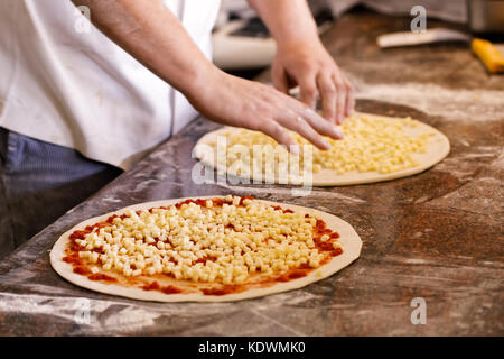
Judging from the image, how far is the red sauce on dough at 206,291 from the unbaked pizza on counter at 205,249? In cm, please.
roughly 8.2cm
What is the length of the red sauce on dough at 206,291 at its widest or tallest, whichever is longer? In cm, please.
Maybe 28.1cm.
